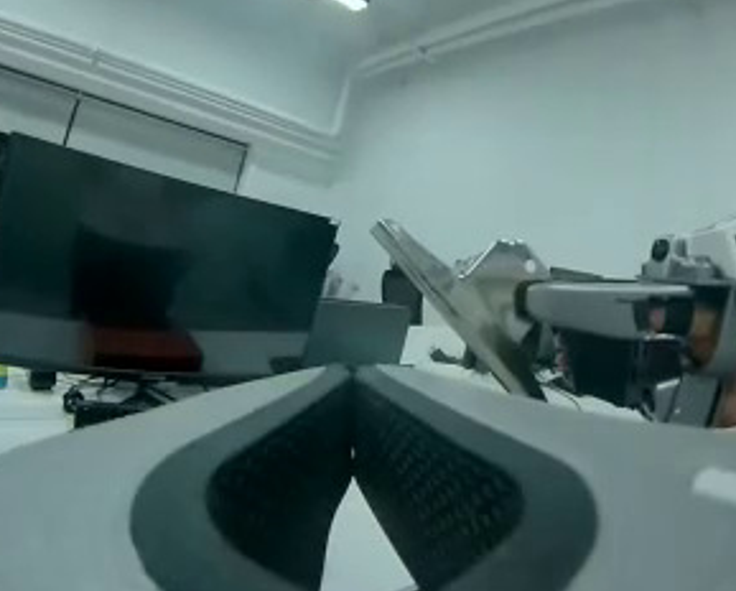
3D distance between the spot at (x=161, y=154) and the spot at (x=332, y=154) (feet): 6.2
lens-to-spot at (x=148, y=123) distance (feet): 10.7
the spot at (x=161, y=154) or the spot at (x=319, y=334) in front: spot at (x=319, y=334)
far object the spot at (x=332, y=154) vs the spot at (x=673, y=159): spot at (x=332, y=154)
